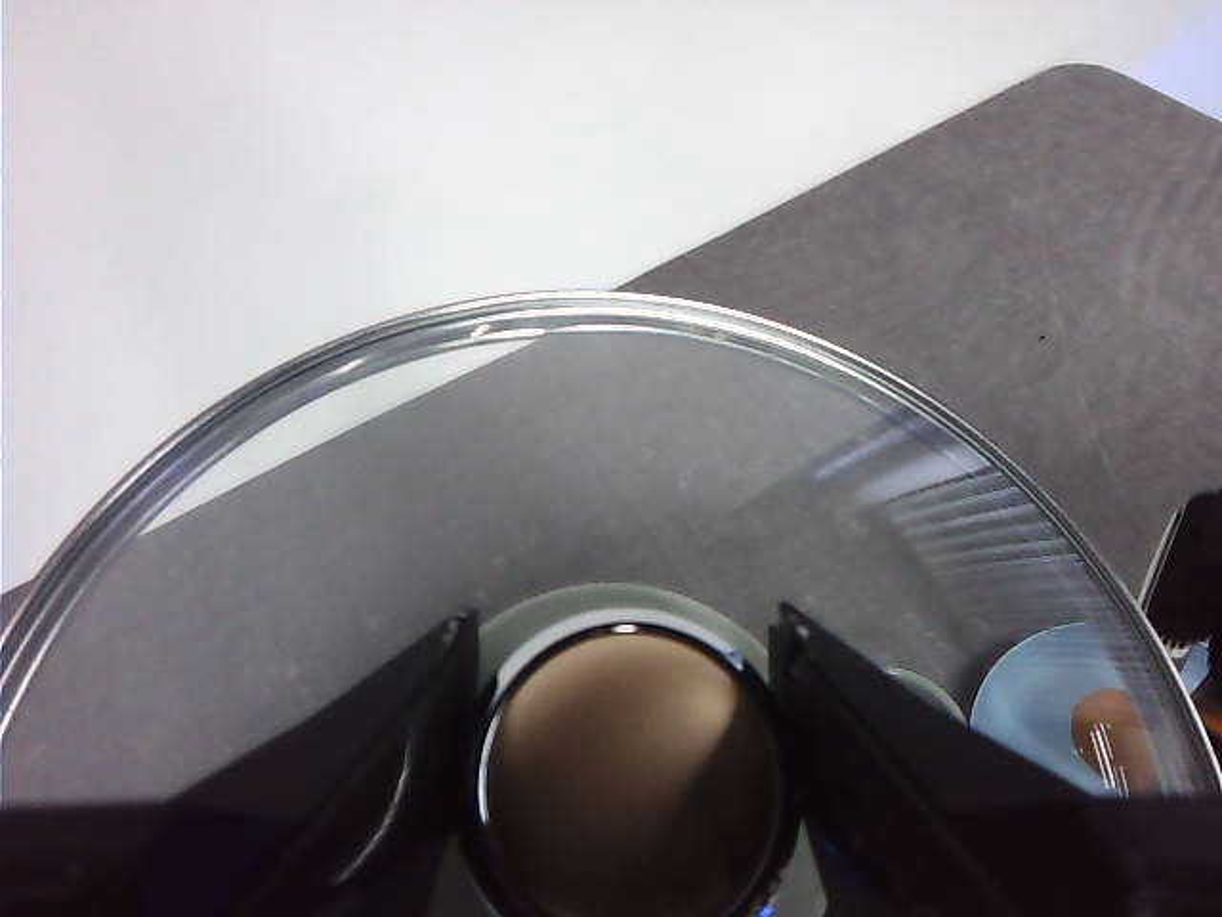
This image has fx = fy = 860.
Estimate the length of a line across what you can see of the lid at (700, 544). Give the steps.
True size ~ 18.7 cm
Endpoints: (58, 550), (1082, 541)
Size in pixels = sqrt((1082 - 58)**2 + (550 - 541)**2) = 1024 px
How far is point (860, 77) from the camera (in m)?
0.805
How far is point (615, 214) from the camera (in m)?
0.769
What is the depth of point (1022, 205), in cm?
85.8
